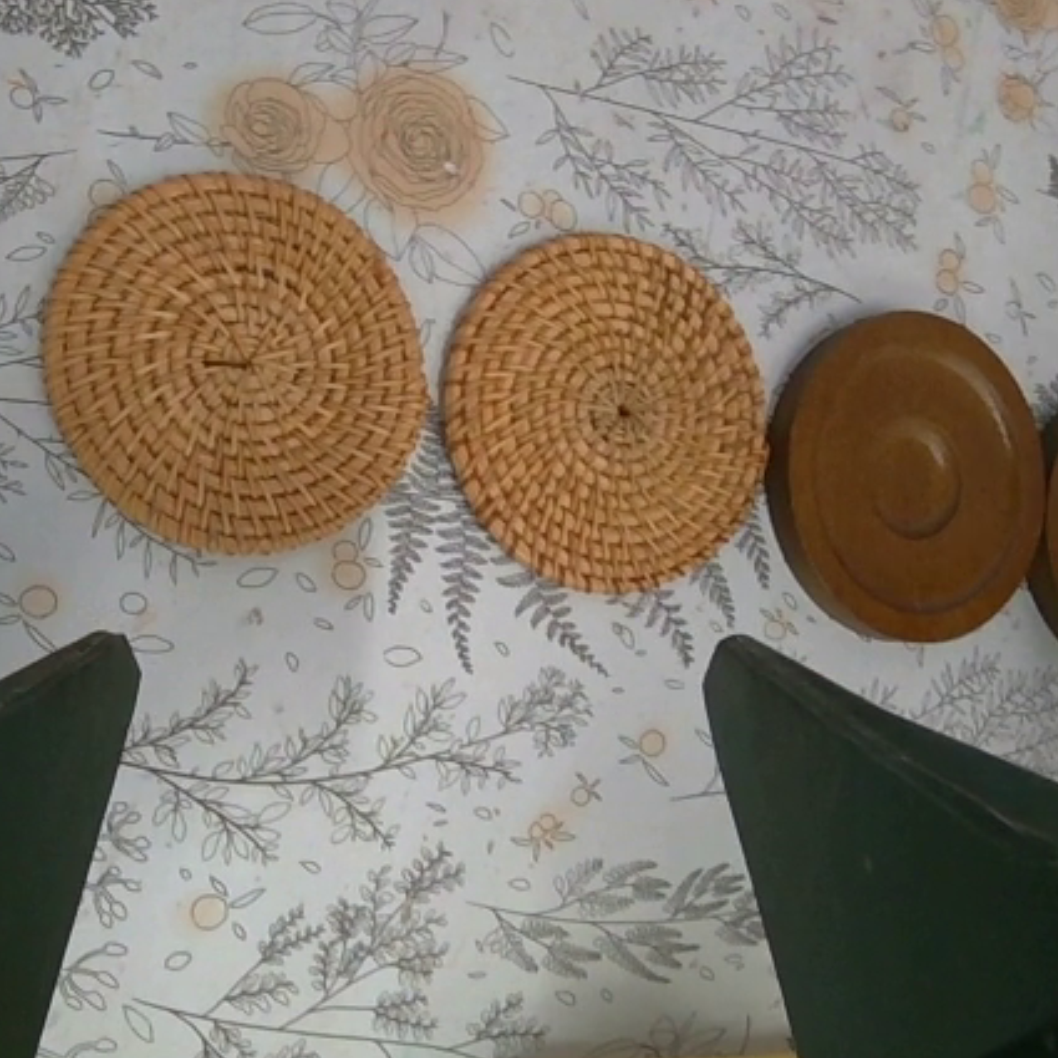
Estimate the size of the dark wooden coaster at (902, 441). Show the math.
True size ≈ 10.7 cm
Edges: (904, 312), (904, 638)
Apparent size = 638 − 312 = 326 px
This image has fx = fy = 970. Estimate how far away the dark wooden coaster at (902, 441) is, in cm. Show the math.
Distance from the camera = focal length × true size / apparent size = 970 × 10.7 / 326 = 31.8 cm
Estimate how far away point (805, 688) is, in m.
0.117
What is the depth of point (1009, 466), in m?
0.329
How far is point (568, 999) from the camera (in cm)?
27.7
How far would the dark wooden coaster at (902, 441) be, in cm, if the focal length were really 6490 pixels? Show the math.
Distance from the camera = focal length × true size / apparent size = 6490 × 10.7 / 326 = 213.0 cm
